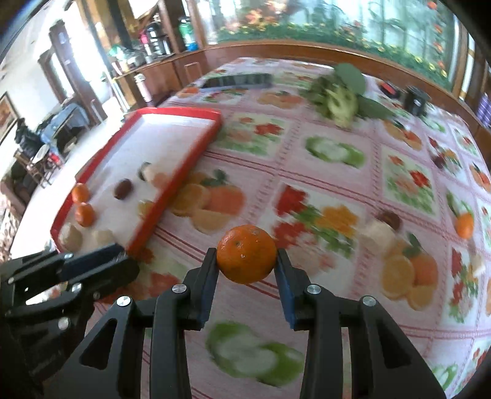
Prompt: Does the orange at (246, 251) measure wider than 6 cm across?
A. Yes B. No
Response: B

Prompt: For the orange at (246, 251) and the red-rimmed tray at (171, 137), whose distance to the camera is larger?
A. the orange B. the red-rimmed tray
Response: B

